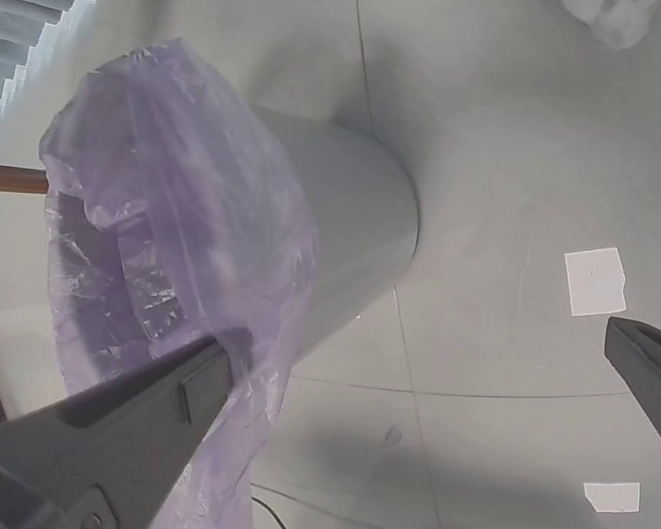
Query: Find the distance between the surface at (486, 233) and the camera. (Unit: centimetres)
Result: Roughly 32.6 centimetres from the viewpoint.
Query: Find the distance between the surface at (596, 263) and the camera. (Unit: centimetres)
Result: Roughly 26.9 centimetres from the viewpoint.
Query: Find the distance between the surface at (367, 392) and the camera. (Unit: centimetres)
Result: Roughly 44.1 centimetres from the viewpoint.
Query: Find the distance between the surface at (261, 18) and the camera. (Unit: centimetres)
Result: Roughly 42.8 centimetres from the viewpoint.
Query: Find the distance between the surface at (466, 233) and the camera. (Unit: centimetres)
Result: Roughly 33.8 centimetres from the viewpoint.
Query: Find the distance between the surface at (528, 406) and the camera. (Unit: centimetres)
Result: Roughly 33.2 centimetres from the viewpoint.
